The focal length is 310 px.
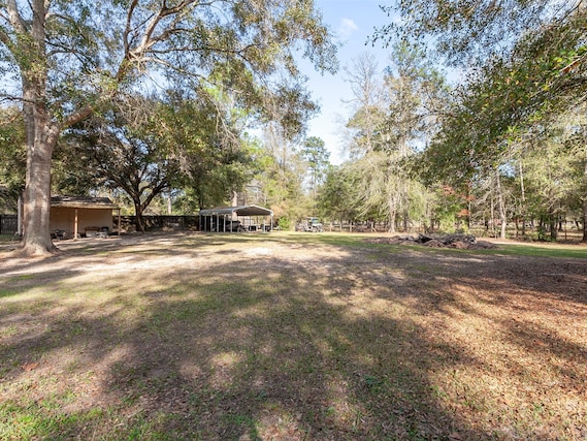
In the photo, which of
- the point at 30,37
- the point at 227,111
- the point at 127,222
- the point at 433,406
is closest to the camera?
the point at 433,406

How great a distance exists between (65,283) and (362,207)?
25235 millimetres

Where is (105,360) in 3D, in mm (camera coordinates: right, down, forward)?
(-1730, 1291, 2832)

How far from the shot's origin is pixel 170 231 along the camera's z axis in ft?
92.1

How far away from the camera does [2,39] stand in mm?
7150

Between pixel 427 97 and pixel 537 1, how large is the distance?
377 centimetres

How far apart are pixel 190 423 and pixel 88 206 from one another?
20677mm

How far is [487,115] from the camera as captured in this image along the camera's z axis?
458 cm

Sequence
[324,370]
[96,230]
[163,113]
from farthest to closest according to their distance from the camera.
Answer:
[96,230] → [163,113] → [324,370]

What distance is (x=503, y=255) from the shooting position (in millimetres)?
11267

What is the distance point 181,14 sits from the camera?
912 centimetres

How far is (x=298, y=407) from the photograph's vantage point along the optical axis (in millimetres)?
2219

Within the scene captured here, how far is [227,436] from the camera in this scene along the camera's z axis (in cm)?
192

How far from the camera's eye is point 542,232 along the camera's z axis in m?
21.8

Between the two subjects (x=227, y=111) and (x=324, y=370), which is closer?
(x=324, y=370)

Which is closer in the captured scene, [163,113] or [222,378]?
[222,378]

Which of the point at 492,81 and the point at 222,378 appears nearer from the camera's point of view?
the point at 222,378

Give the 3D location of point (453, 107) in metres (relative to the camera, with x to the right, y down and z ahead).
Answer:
(3.74, -2.63, 7.30)

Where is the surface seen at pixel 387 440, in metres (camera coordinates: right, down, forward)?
(0.58, 1.35, 1.92)

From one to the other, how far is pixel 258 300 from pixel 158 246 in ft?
34.0

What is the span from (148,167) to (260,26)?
17.9 meters

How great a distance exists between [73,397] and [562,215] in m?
27.3

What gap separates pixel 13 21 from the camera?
939 centimetres
